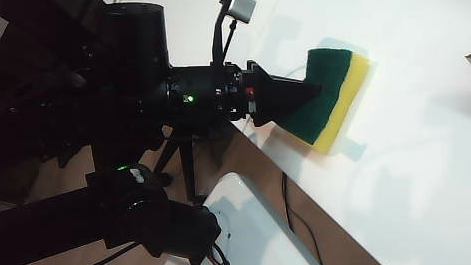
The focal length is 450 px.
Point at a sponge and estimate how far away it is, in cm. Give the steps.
Pixel: (328, 96)
Endpoints: (300, 139), (344, 49)
Apparent size = √((344 - 300)² + (139 - 49)²) = 100 px
Actual size ≈ 10.4 cm
Depth = focal length · actual size / apparent size = 450 · 10.4 / 100 = 46.8 cm
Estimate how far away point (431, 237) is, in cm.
35.1
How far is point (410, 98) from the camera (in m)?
0.408
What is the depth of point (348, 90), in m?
0.462
